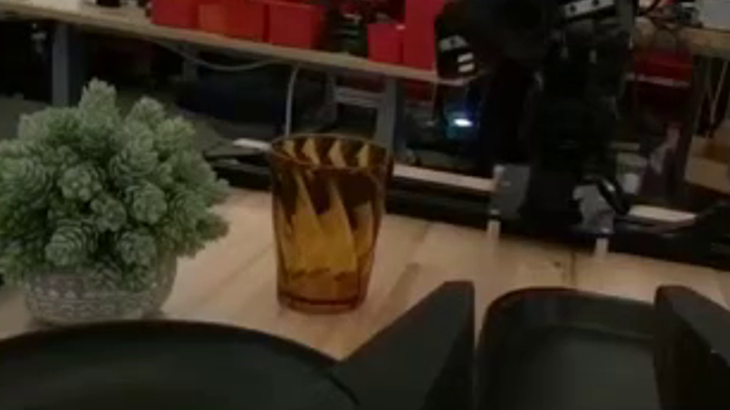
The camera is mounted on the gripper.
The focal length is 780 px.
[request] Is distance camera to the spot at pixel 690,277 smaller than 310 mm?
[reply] No.
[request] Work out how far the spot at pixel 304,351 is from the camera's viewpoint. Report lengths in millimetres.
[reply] I'd estimate 445 mm.
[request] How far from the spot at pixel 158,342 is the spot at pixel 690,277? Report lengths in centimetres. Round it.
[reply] ~48 cm
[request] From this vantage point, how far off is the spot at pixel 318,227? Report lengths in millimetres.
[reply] Roughly 561 mm from the viewpoint.
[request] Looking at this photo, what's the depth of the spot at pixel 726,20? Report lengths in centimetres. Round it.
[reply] I'd estimate 216 cm.
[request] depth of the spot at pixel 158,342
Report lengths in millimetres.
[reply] It's about 465 mm away.
